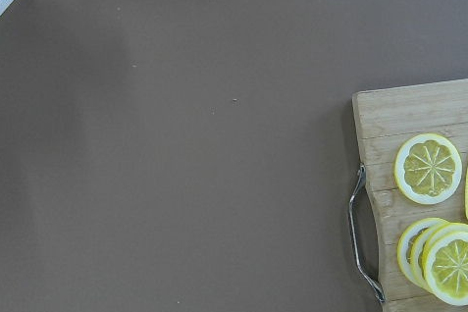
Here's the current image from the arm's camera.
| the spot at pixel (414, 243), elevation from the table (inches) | 0.9 |
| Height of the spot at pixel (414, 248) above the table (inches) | 0.9 |
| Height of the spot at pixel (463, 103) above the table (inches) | 0.6 |
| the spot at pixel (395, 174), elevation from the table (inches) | 0.8 |
